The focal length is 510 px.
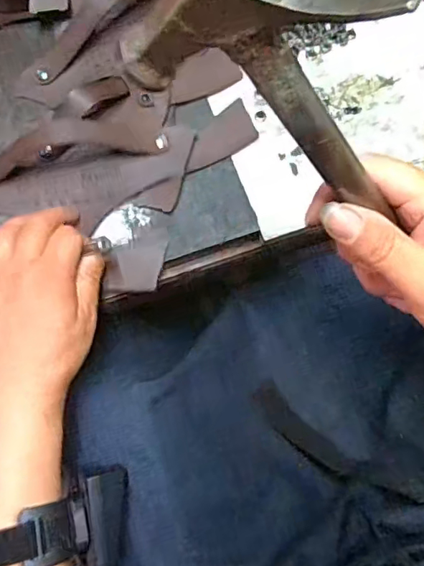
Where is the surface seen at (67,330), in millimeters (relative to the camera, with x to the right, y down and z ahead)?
(-104, 34, 380)

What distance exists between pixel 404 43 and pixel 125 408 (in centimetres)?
44.4

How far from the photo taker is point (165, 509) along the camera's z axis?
1.344ft

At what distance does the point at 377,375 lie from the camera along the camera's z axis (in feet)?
1.638

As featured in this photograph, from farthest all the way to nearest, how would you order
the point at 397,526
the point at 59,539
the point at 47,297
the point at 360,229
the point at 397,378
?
the point at 397,378, the point at 397,526, the point at 47,297, the point at 59,539, the point at 360,229

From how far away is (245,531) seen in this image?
16.52 inches

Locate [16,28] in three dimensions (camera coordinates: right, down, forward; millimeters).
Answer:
(-192, -251, 502)

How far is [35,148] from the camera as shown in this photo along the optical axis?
0.454 meters

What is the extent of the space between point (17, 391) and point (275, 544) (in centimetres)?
23.3

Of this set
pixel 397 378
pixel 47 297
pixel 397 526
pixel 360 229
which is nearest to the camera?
pixel 360 229

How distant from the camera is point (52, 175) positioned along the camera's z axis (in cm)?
45.1

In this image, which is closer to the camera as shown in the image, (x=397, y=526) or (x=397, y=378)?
(x=397, y=526)

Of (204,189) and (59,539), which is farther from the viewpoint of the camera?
(204,189)

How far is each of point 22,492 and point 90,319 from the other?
0.397 ft

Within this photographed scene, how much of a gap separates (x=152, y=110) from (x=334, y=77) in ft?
0.609

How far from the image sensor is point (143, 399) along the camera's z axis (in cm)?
43.2

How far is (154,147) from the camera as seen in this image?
1.492ft

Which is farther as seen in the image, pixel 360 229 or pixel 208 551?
pixel 208 551

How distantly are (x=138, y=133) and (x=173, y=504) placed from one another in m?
0.309

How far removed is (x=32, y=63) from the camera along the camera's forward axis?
483 mm

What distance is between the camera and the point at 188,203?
0.452 meters

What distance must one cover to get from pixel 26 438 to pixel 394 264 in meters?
0.260

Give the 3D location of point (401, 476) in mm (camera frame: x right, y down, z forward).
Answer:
(162, 164, 442)
